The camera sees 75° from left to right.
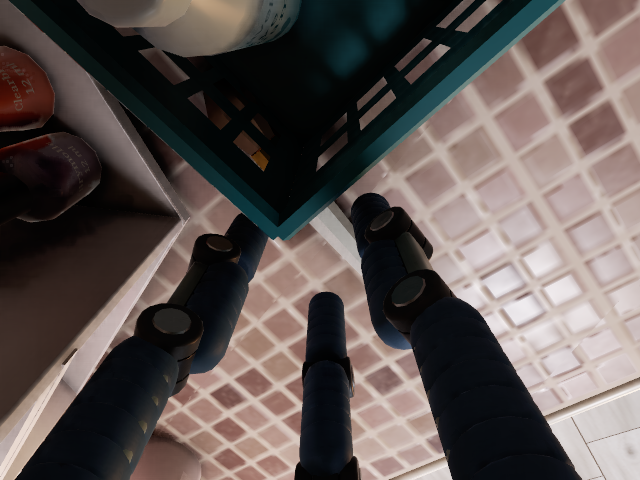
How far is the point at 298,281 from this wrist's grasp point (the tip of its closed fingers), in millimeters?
58

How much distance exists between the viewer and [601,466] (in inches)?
57.49

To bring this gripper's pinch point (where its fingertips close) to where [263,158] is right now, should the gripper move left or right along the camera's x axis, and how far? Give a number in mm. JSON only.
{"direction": "left", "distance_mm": 22}

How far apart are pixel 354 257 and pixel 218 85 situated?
0.094 metres

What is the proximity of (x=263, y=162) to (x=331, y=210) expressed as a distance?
0.037m

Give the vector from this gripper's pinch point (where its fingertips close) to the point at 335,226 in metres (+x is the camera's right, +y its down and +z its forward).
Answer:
(0.009, -0.016, 0.023)

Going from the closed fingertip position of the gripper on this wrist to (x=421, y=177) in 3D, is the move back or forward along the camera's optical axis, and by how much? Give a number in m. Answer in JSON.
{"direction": "forward", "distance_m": 0.025}

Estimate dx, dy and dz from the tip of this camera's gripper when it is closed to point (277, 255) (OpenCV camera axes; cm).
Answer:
(-2.0, -0.2, 4.9)

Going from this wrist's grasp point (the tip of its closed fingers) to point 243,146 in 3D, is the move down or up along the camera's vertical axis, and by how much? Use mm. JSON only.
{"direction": "up", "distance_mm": 49}

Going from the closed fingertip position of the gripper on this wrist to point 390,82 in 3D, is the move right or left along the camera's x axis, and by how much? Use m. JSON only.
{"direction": "right", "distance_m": 0.027}

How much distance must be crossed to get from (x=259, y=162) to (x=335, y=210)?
0.040m

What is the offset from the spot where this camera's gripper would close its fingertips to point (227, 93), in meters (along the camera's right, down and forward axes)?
(-0.035, -0.068, -0.001)

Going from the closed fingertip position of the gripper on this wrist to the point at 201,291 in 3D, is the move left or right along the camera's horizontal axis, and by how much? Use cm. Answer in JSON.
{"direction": "left", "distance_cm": 3.0}

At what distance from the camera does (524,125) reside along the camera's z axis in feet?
0.583

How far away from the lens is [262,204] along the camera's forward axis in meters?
0.123

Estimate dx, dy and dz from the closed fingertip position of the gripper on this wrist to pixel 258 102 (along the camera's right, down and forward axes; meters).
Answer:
(-0.024, -0.067, 0.009)

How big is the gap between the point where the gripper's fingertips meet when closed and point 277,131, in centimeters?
5.7

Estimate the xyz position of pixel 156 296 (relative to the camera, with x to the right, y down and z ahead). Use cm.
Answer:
(-9.1, 3.2, 23.4)

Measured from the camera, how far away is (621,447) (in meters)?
1.410

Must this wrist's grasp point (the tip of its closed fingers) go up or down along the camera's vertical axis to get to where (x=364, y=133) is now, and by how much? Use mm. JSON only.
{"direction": "up", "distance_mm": 42}
